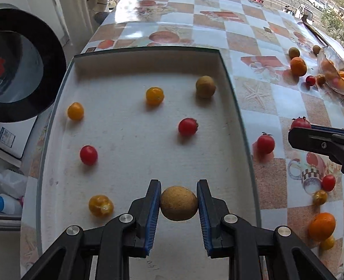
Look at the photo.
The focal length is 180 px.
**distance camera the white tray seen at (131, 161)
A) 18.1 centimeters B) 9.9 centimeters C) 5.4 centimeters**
A

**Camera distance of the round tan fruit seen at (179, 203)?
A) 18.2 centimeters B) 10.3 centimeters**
B

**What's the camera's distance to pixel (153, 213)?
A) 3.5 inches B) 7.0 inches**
A

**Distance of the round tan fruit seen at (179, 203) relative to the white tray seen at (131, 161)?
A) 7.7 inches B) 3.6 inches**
B

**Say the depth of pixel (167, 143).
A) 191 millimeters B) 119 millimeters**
A

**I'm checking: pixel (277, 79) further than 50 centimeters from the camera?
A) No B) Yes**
A

